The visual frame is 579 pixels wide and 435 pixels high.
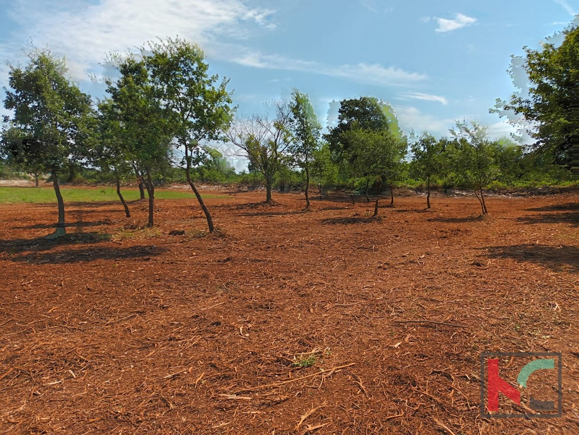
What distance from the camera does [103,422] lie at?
3.12 metres

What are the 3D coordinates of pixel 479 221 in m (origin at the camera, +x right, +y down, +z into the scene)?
(9.82, 0.21, 15.84)

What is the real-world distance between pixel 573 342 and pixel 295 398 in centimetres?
366

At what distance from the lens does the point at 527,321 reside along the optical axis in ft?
15.0

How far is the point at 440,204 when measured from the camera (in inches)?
1114

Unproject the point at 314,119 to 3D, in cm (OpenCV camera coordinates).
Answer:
(217, -852, 2678)

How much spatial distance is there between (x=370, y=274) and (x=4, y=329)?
23.8 feet

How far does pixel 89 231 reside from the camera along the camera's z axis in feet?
50.8

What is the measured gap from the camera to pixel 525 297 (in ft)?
18.0

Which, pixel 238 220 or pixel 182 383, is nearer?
pixel 182 383

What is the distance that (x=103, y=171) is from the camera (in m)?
14.8

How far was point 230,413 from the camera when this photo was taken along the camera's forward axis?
3.12 meters

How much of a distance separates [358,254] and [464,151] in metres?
12.2

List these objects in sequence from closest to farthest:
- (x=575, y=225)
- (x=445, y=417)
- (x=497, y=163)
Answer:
(x=445, y=417) → (x=575, y=225) → (x=497, y=163)

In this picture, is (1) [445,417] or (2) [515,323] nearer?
(1) [445,417]

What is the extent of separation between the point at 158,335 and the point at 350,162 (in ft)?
65.0

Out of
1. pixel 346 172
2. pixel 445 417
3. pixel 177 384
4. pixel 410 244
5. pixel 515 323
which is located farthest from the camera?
pixel 346 172

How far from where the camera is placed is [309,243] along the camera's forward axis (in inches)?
453

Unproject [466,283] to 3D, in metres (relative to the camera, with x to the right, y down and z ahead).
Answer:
(3.71, 1.39, 6.42)

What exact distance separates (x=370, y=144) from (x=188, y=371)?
54.7 ft

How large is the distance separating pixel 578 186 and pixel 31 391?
4250 centimetres

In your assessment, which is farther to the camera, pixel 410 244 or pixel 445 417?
pixel 410 244

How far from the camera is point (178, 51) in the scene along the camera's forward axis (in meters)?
11.7
